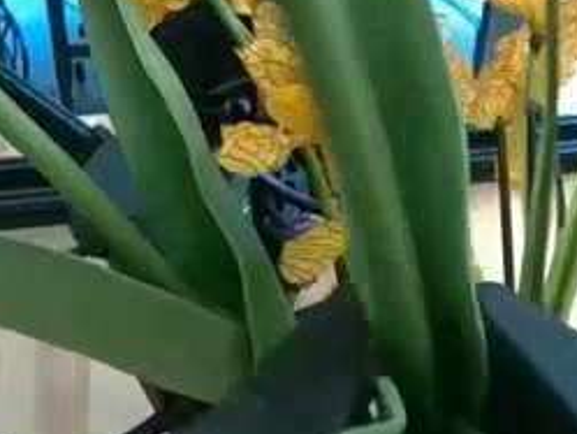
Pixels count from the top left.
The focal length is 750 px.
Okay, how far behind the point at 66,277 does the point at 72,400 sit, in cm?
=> ~28.8 cm
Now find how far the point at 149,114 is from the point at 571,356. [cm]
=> ~8.1 cm
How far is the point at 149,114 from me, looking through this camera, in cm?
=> ~13.0 cm
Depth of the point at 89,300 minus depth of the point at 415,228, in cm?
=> ~2.6 cm
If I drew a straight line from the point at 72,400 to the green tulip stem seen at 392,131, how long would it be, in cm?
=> ~35.1 cm
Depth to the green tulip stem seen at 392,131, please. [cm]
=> ~8.5 cm
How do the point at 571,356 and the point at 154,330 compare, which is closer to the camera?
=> the point at 571,356
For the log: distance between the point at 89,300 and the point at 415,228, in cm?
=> ~5.2 cm
